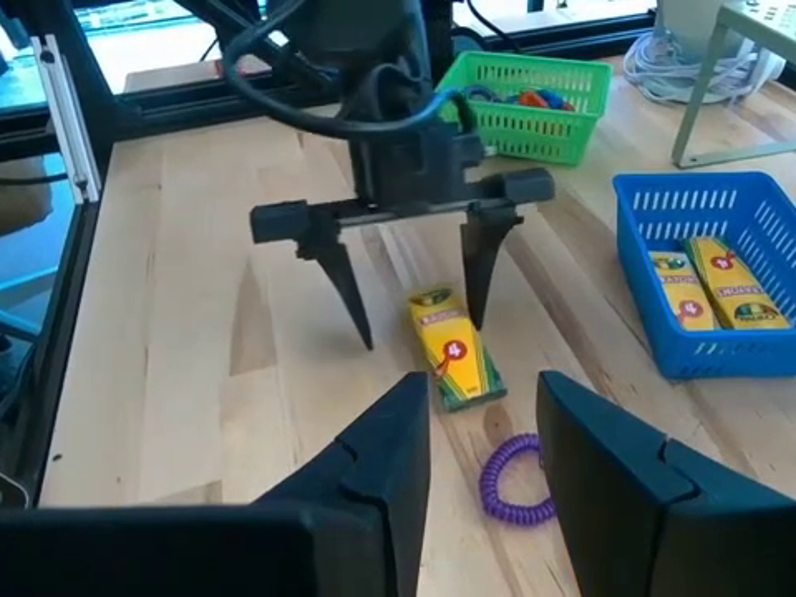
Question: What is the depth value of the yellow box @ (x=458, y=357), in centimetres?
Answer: The range from the camera to the yellow box @ (x=458, y=357) is 32.2 cm.

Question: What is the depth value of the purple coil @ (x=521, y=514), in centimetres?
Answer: The range from the camera to the purple coil @ (x=521, y=514) is 26.6 cm.

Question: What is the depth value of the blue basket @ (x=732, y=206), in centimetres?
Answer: The range from the camera to the blue basket @ (x=732, y=206) is 39.1 cm.

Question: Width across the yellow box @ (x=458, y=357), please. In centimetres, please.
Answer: Side to side, the width of the yellow box @ (x=458, y=357) is about 3.5 cm.

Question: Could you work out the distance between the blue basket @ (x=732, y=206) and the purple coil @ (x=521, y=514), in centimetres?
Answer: A straight line from the blue basket @ (x=732, y=206) to the purple coil @ (x=521, y=514) would be 27.5 cm long.

